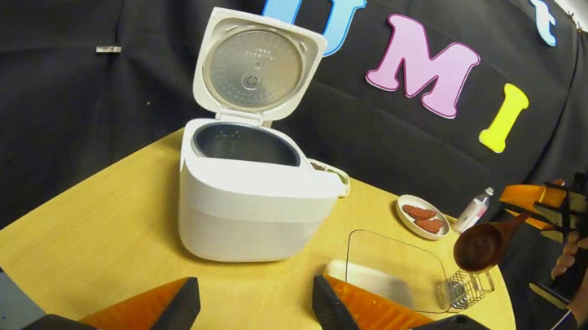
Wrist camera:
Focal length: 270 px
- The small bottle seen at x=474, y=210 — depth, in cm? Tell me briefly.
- The depth of the small bottle seen at x=474, y=210 is 68.7 centimetres.
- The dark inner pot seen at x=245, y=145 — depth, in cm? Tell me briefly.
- The depth of the dark inner pot seen at x=245, y=145 is 56.2 centimetres.
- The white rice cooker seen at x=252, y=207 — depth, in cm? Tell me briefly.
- The depth of the white rice cooker seen at x=252, y=207 is 31.2 centimetres.
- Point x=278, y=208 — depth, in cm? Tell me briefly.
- The depth of point x=278, y=208 is 32.6 centimetres.
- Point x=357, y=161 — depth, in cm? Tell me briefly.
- The depth of point x=357, y=161 is 87.8 centimetres.
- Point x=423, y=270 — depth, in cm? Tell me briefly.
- The depth of point x=423, y=270 is 54.0 centimetres.
